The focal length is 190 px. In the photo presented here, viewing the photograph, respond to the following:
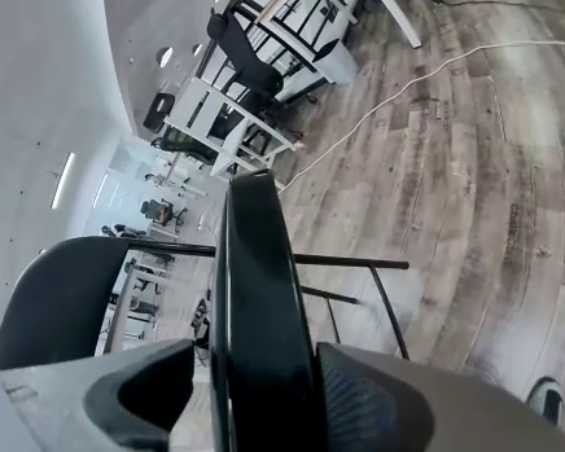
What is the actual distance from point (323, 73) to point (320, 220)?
1231 mm

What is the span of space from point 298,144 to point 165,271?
4208 millimetres

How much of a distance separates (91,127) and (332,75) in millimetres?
5703

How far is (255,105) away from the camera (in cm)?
150.2

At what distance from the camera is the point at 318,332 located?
77.9 centimetres

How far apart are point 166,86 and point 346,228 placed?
314.10 inches

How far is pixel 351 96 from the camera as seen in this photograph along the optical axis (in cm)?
120.9

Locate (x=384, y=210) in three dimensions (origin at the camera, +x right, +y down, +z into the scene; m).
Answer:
(0.413, -0.067, 0.766)

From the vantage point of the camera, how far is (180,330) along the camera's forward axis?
6.718 feet

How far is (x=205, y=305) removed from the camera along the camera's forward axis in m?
1.402

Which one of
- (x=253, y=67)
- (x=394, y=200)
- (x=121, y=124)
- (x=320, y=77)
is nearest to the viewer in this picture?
(x=394, y=200)

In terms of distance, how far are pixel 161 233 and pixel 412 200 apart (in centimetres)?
504.2

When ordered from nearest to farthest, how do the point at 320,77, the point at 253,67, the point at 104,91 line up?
the point at 253,67 → the point at 320,77 → the point at 104,91

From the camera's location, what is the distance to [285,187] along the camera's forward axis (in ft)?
4.570

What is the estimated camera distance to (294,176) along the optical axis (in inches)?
53.53

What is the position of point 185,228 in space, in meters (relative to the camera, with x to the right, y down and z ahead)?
(-2.062, 0.029, 3.854)

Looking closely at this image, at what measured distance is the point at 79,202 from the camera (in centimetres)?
342.6

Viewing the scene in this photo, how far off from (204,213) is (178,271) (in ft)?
3.906

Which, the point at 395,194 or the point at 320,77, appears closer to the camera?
the point at 395,194

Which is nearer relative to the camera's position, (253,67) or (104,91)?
(253,67)

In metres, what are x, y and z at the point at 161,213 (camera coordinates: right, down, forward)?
(-3.074, -0.387, 4.403)

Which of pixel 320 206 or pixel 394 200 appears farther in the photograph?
pixel 320 206

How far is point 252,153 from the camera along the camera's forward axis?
1.688 meters
